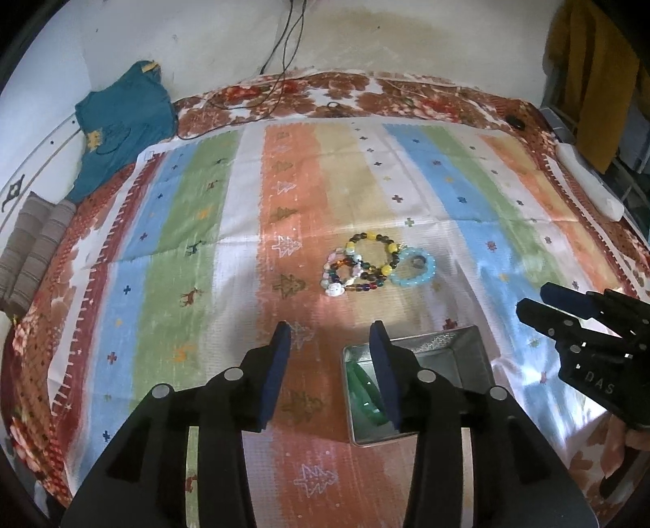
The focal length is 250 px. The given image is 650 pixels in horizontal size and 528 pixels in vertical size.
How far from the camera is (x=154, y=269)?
0.322m

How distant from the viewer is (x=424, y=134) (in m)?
0.581

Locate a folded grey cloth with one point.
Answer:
[33,252]

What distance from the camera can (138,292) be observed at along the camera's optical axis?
298 mm

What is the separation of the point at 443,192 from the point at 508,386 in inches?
13.99

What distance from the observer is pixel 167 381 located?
0.230 m

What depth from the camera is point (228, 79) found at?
2.278 ft

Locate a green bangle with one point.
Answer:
(362,390)

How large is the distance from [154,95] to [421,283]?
41.12 inches

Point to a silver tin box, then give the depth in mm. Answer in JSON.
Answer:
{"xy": [471, 345], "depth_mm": 219}

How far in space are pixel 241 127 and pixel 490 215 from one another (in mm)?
642

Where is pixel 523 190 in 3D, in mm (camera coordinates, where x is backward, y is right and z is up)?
(-470, 494, 196)

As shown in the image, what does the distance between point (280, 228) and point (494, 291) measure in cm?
33.7

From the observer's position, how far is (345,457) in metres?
0.196

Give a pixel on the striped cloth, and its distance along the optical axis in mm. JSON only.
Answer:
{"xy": [183, 252], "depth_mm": 338}

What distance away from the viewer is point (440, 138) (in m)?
0.575

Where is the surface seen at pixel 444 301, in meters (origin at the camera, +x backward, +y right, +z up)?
(-0.301, 0.151, -0.045)

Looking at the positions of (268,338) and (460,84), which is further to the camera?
(460,84)

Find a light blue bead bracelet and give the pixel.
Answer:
(414,268)

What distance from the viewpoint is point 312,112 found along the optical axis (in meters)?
0.629

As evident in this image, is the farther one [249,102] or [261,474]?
[249,102]

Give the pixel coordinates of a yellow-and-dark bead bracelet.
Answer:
(372,258)

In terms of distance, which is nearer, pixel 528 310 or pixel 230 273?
pixel 528 310
